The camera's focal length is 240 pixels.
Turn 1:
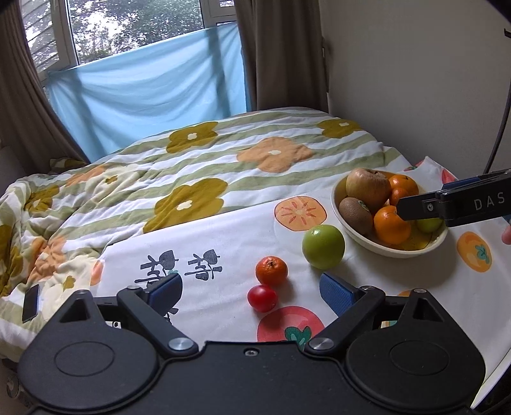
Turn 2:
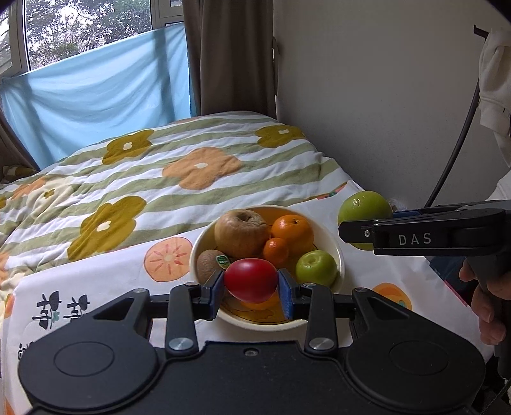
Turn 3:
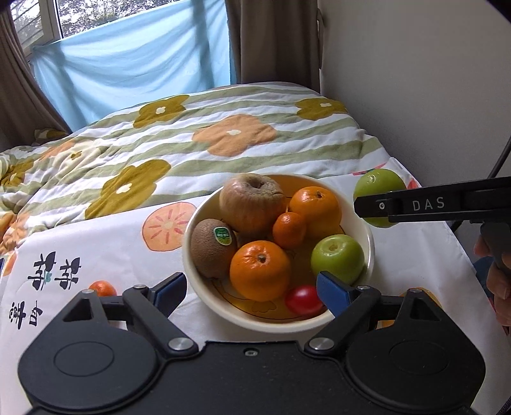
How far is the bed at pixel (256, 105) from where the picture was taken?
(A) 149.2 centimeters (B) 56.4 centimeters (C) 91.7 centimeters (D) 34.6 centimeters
(C)
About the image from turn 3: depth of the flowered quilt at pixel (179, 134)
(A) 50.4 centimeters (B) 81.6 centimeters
(B)
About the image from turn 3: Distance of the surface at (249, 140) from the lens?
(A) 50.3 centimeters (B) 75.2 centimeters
(B)
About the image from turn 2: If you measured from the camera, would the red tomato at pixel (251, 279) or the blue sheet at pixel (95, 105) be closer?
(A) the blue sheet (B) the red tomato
(B)
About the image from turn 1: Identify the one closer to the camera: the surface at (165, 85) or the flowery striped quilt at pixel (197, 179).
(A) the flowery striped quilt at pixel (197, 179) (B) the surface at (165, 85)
(A)
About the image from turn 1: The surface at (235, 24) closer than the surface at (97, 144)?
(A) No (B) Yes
(B)
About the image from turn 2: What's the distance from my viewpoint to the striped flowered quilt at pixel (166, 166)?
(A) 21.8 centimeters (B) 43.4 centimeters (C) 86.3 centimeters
(C)
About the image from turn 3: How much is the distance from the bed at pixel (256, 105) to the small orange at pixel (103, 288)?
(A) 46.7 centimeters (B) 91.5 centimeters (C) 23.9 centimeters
(B)
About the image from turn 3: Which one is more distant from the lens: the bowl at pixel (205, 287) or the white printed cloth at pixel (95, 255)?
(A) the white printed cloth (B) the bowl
(A)
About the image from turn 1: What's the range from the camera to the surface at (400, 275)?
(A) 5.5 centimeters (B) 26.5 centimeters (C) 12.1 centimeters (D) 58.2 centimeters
(B)
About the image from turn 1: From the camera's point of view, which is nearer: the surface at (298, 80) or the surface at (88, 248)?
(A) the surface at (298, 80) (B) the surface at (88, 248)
(B)
